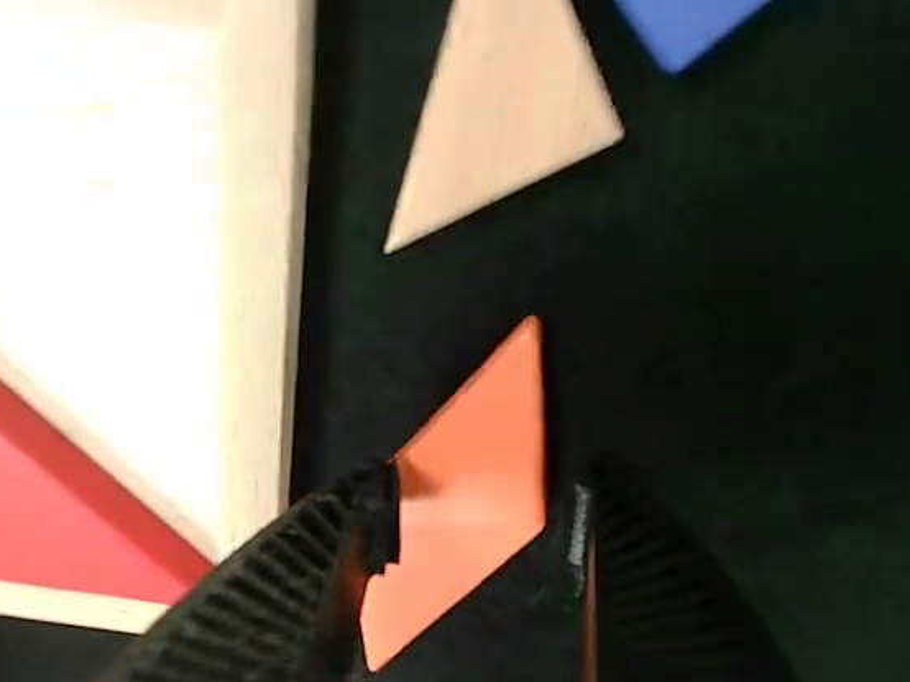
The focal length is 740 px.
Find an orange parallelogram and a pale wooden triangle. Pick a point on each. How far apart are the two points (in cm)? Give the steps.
Orange parallelogram: at (464, 493), depth ≈ 12.6 cm
Pale wooden triangle: at (503, 115), depth ≈ 9.7 cm
Difference across the image ≈ 5.4 cm
Depth difference = 12.6 - 9.7 = 2.9 cm
Total distance = √(difference across the image² + depth difference²) = √(5.4² + 2.9²) = 6.1 cm
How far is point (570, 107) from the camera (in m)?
0.096
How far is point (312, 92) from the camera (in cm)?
10.2
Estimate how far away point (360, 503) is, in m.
0.115
